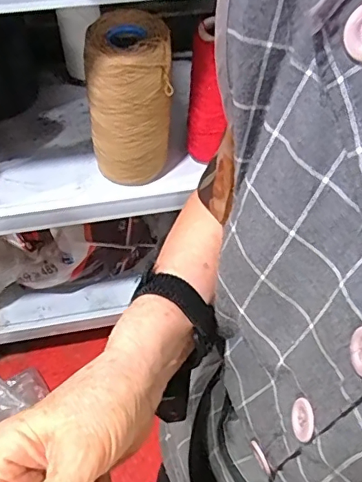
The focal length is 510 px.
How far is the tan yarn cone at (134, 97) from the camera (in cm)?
94.5
